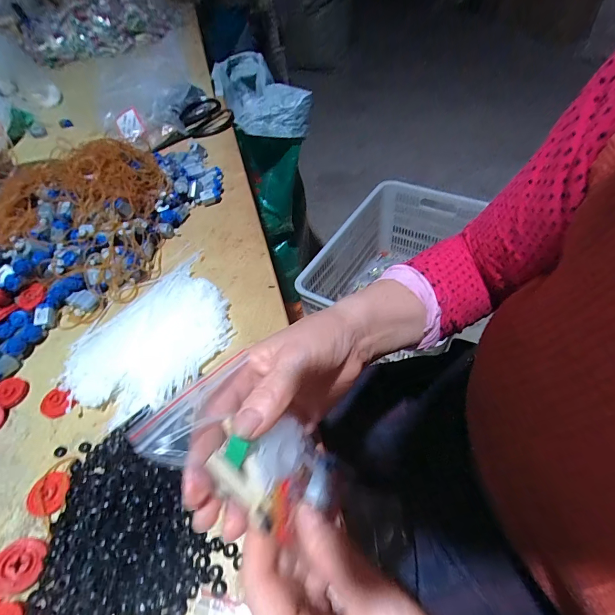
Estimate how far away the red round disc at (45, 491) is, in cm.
28.9
